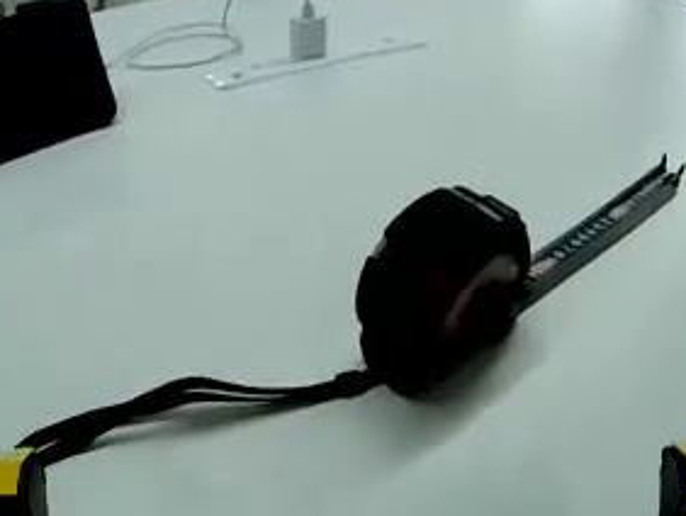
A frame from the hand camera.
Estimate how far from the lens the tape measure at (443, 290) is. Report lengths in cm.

20.3 centimeters.

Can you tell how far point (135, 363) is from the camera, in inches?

10.0 inches.

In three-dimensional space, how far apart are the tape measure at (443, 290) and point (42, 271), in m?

0.259 meters.

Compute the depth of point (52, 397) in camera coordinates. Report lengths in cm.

23.2 centimeters.

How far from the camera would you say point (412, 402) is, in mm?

239 millimeters.

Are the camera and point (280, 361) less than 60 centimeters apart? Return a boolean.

True

